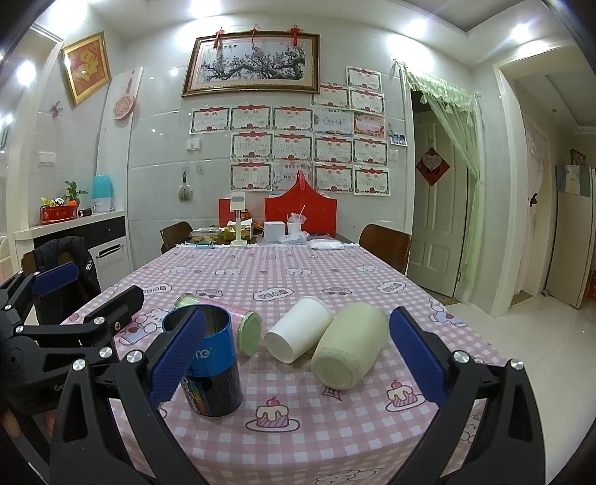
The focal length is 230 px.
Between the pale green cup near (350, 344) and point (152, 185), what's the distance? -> About 1.66 meters apart.
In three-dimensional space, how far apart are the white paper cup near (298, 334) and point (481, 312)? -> It's about 2.28 meters.
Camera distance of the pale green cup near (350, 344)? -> Roughly 0.23 meters.
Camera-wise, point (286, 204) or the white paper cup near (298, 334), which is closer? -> The white paper cup near (298, 334) is the nearer one.
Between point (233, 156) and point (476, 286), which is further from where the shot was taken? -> I think point (476, 286).
